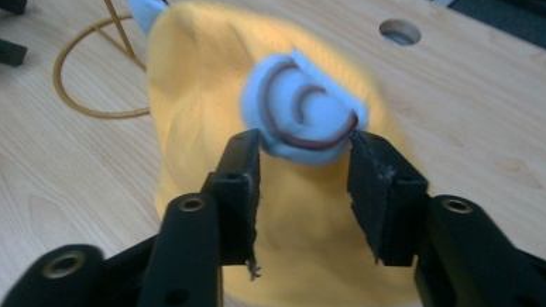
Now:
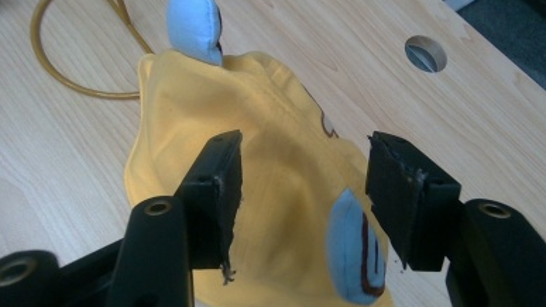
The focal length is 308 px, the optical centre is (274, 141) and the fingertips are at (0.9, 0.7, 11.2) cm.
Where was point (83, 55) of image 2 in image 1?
[99, 89]
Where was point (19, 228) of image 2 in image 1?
[60, 240]
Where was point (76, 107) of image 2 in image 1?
[98, 130]
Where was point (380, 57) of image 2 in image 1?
[358, 42]
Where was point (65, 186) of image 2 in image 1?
[96, 196]
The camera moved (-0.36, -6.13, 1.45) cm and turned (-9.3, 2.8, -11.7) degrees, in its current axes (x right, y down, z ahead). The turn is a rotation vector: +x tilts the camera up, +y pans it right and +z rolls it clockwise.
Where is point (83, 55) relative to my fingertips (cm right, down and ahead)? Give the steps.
Match in image 1: (99, 89)
Lens distortion: small
Without the rotation = (99, 89) rotated by (9.3, -2.8, 11.7) degrees = (89, -6)
Shift in y = -6 - 55 = -61 px
Pixels from centre = -6 - 141 = -147 px
Depth = (focal length · move down - pixels from centre · move ahead) / shift = (308 · (-6.13) - (-147) · 1.45) / (-61) = (-1888.04 - (-213.15)) / (-61) = -1674.89 / (-61) = 27.5 cm
Right of the camera ≈ -17.2 cm
Down from the camera ≈ -7.8 cm
From the fingertips = (right, down, depth) - fingertips = (-17.2, -7.8, 27.5) - (0.9, 0.7, 11.2) = (-18.1, -8.5, 16.3) cm
Between the fingers? no
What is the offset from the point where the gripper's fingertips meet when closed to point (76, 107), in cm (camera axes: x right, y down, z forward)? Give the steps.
Match in image 1: (98, 130)
Lens distortion: small
Without the rotation = (98, 130) rotated by (9.3, -2.8, 11.7) degrees = (83, 39)
Shift in y = 39 - 107 = -68 px
Pixels from centre = 39 - 141 = -102 px
Depth = (focal length · move down - pixels from centre · move ahead) / shift = (308 · (-6.13) - (-102) · 1.45) / (-68) = (-1888.04 - (-147.9)) / (-68) = -1740.14 / (-68) = 25.6 cm
Right of the camera ≈ -16.6 cm
Down from the camera ≈ -2.9 cm
From the fingertips = (right, down, depth) - fingertips = (-16.6, -2.9, 25.6) - (0.9, 0.7, 11.2) = (-17.5, -3.6, 14.4) cm
Between the fingers? no
